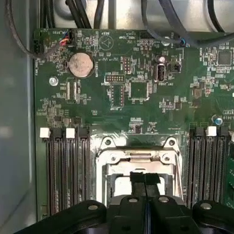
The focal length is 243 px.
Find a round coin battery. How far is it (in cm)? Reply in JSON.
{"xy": [81, 64], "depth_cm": 20.0}
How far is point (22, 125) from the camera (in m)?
0.19
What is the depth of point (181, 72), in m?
0.21
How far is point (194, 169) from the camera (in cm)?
21.6
